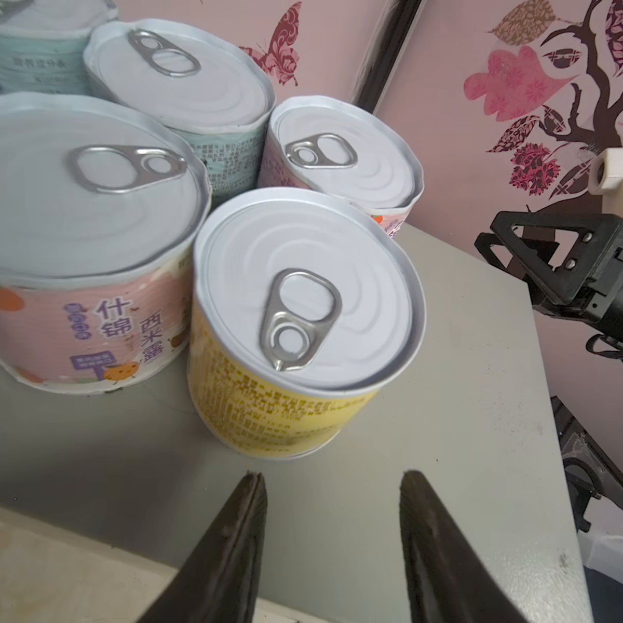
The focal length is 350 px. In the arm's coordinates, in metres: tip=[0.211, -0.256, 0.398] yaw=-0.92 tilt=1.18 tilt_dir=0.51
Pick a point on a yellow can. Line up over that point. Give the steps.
Yellow can: pixel (308, 308)
Spot straight below the gripper: (289, 521)
Error right in the image ≈ -0.012 m, ignoring height (the point only appears right of the landing spot because of the viewpoint)
Error up in the image ≈ 0.042 m
Image right, in the arm's axes = (cos(yaw), sin(yaw)) = (cos(-0.92), sin(-0.92)) = (0.606, -0.796)
Image up, in the arm's axes = (-sin(yaw), cos(yaw)) = (0.796, 0.606)
Move = error right × image right + error up × image up = -0.012 × (0.606, -0.796) + 0.042 × (0.796, 0.606) = (0.026, 0.035) m
Target = tip + move = (0.211, -0.256) + (0.026, 0.035) = (0.237, -0.221) m
Length of the move = √(0.026² + 0.035²) = 0.044 m
Lined up already (within 0.02 m)? 0.044 ≥ 0.02, so no
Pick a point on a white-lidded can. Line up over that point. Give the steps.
White-lidded can: pixel (48, 195)
Spot straight below the gripper: (289, 521)
Error right in the image ≈ -0.086 m
Error up in the image ≈ 0.058 m
Image right, in the arm's axes = (cos(yaw), sin(yaw)) = (cos(-0.92), sin(-0.92)) = (0.606, -0.796)
Image up, in the arm's axes = (-sin(yaw), cos(yaw)) = (0.796, 0.606)
Move = error right × image right + error up × image up = -0.086 × (0.606, -0.796) + 0.058 × (0.796, 0.606) = (-0.006, 0.104) m
Target = tip + move = (0.211, -0.256) + (-0.006, 0.104) = (0.205, -0.152) m
Length of the move = √((-0.006)² + 0.104²) = 0.104 m
Lined up already (within 0.02 m)? 0.104 ≥ 0.02, so no
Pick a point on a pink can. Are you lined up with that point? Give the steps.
Pink can: pixel (335, 152)
Spot straight below the gripper: (289, 521)
Error right in the image ≈ -0.004 m
Error up in the image ≈ 0.122 m
Image right, in the arm's axes = (cos(yaw), sin(yaw)) = (cos(-0.92), sin(-0.92)) = (0.606, -0.796)
Image up, in the arm's axes = (-sin(yaw), cos(yaw)) = (0.796, 0.606)
Move = error right × image right + error up × image up = -0.004 × (0.606, -0.796) + 0.122 × (0.796, 0.606) = (0.095, 0.077) m
Target = tip + move = (0.211, -0.256) + (0.095, 0.077) = (0.306, -0.179) m
Length of the move = √(0.095² + 0.077²) = 0.122 m
Lined up (within 0.02 m)? 0.122 ≥ 0.02, so no
